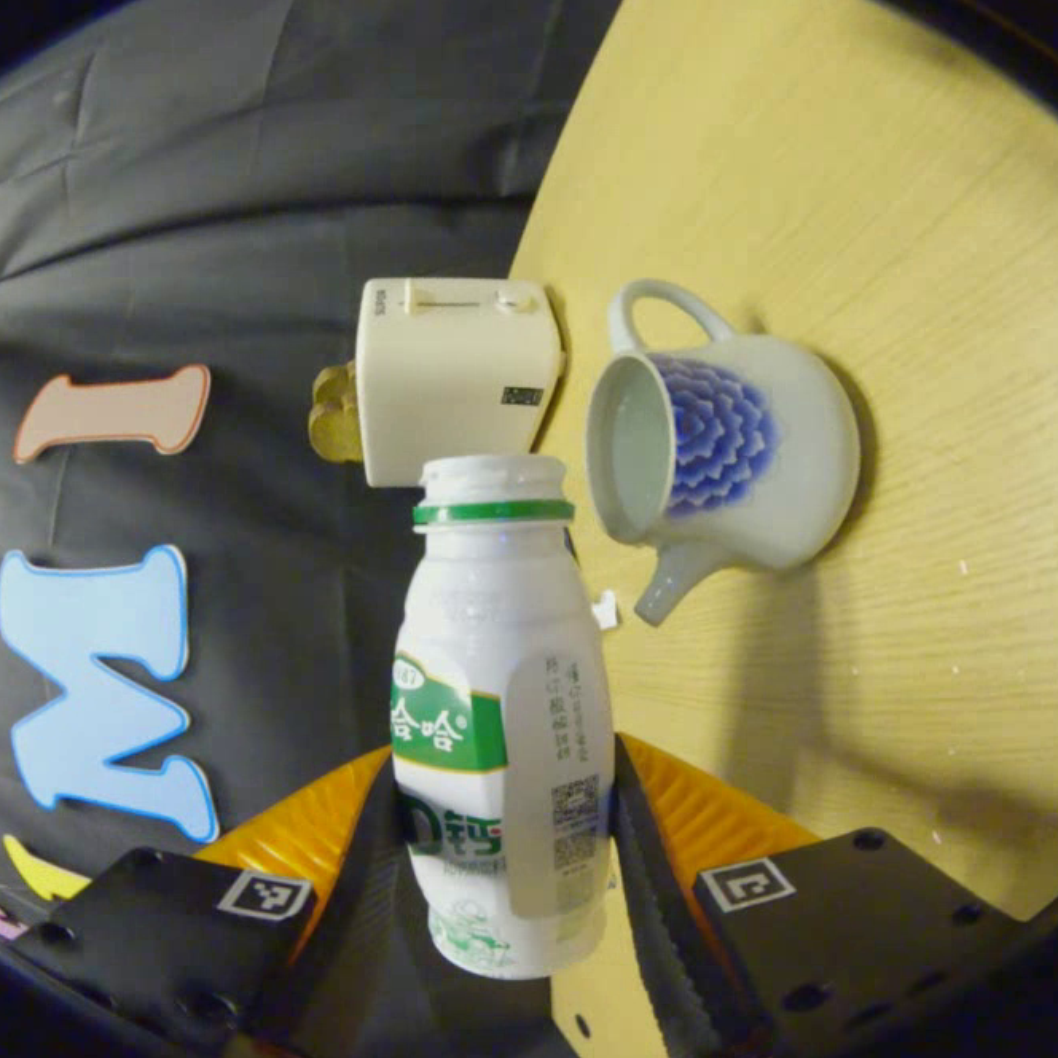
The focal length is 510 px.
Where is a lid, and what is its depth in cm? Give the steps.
Pixel: (474, 485)
Endpoints: (425, 491), (562, 486)
Apparent size = √((562 - 425)² + (491 - 486)²) = 137 px
Physical size ≈ 3.1 cm
Distance from the camera = focal length × physical size / apparent size = 510 × 3.1 / 137 = 11.5 cm
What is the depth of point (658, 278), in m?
0.23
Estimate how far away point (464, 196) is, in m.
0.57
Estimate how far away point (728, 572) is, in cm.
20.7
